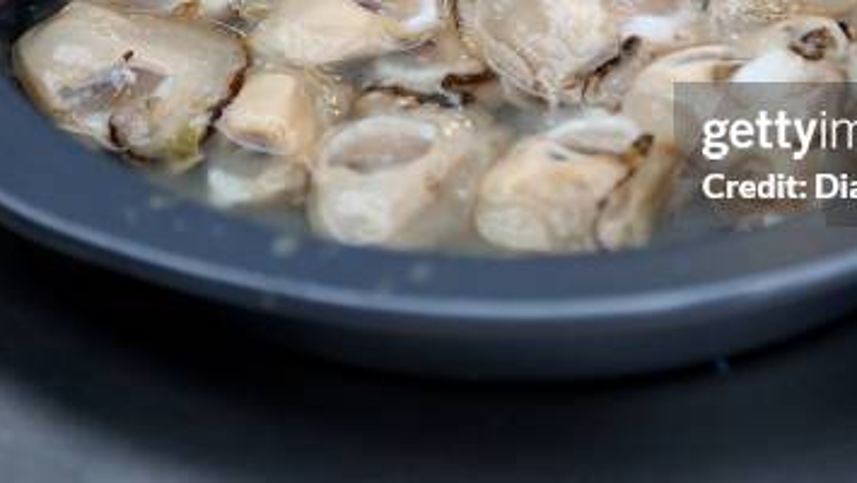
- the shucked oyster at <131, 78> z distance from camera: 19.2 inches.
